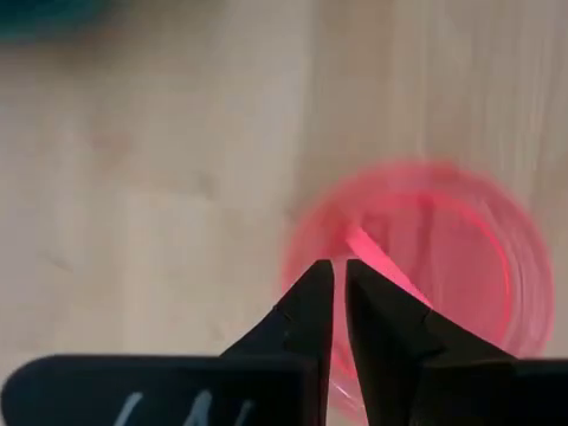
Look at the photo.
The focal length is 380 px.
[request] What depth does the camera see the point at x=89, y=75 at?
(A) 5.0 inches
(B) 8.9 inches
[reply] B
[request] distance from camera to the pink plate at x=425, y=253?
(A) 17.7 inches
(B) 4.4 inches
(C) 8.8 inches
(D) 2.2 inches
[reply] C
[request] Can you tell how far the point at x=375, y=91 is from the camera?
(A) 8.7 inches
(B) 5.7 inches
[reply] A
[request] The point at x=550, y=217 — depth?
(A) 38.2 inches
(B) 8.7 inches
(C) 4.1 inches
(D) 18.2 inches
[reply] B
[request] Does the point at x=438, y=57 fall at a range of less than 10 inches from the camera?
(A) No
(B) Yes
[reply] B
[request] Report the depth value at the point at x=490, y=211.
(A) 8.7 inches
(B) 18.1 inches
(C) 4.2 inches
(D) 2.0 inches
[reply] A
